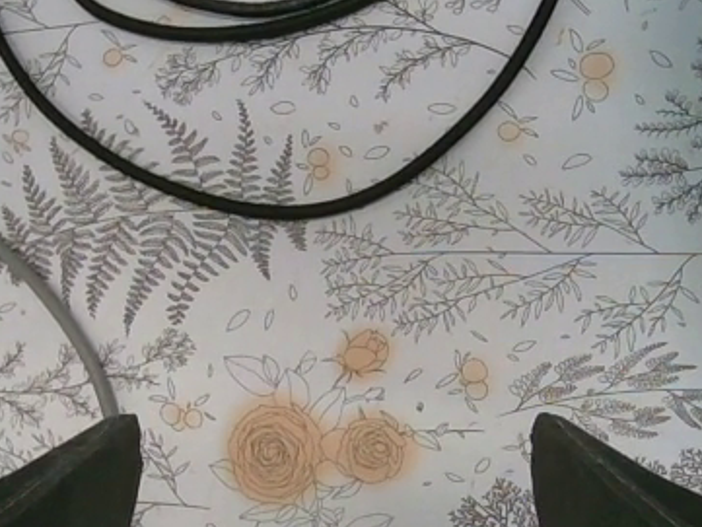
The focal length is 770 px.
Is the surface at (479, 417) further away from the camera than the surface at (607, 498)? Reply YES or NO. Answer: YES
What is the depth value of the surface at (337, 288)? Answer: 31.7 cm
i need the depth for the surface at (391, 199) Answer: 31.8 cm
The surface at (70, 290) — depth? Answer: 33.7 cm
From this vantage point, how far off is the surface at (158, 45)? Answer: 34.4 cm
